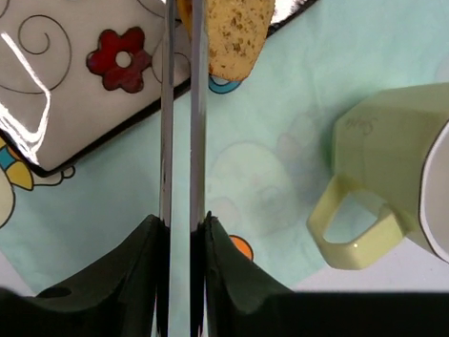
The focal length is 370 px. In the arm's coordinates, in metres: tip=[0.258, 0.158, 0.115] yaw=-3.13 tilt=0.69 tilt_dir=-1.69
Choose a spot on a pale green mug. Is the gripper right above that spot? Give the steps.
Pale green mug: pixel (427, 196)
Where the gripper would land: (182, 223)
Gap right in the image ~ 0.099 m
Gap up in the image ~ 0.011 m
Image right, in the arm's axes = (cos(yaw), sin(yaw)) = (cos(-3.13), sin(-3.13)) = (-1.000, -0.012)
Image up, in the arm's axes = (-sin(yaw), cos(yaw)) = (0.012, -1.000)
Move = gap right * image right + gap up * image up = 0.099 * (-1.000, -0.012) + 0.011 * (0.012, -1.000) = (-0.099, -0.012) m
Target = tip + move = (0.258, 0.158) + (-0.099, -0.012) = (0.159, 0.146) m
Distance to move = sqrt((-0.099)**2 + (-0.012)**2) = 0.100 m
Lined up (within 0.02 m)? 0.100 >= 0.02, so no
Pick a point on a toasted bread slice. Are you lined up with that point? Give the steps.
Toasted bread slice: pixel (236, 6)
Where the gripper would land: (182, 223)
Gap right in the image ~ 0.031 m
Gap up in the image ~ 0.096 m
Image right, in the arm's axes = (cos(yaw), sin(yaw)) = (cos(-3.13), sin(-3.13)) = (-1.000, -0.012)
Image up, in the arm's axes = (-sin(yaw), cos(yaw)) = (0.012, -1.000)
Move = gap right * image right + gap up * image up = 0.031 * (-1.000, -0.012) + 0.096 * (0.012, -1.000) = (-0.030, -0.096) m
Target = tip + move = (0.258, 0.158) + (-0.030, -0.096) = (0.228, 0.062) m
Distance to move = sqrt((-0.030)**2 + (-0.096)**2) = 0.101 m
Lined up (within 0.02 m)? 0.101 >= 0.02, so no
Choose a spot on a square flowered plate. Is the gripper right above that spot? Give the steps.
Square flowered plate: pixel (9, 90)
Where the gripper would land: (182, 223)
Gap right in the image ~ -0.095 m
Gap up in the image ~ 0.054 m
Image right, in the arm's axes = (cos(yaw), sin(yaw)) = (cos(-3.13), sin(-3.13)) = (-1.000, -0.012)
Image up, in the arm's axes = (-sin(yaw), cos(yaw)) = (0.012, -1.000)
Move = gap right * image right + gap up * image up = -0.095 * (-1.000, -0.012) + 0.054 * (0.012, -1.000) = (0.096, -0.053) m
Target = tip + move = (0.258, 0.158) + (0.096, -0.053) = (0.354, 0.105) m
Distance to move = sqrt(0.096**2 + (-0.053)**2) = 0.110 m
Lined up (within 0.02 m)? 0.110 >= 0.02, so no
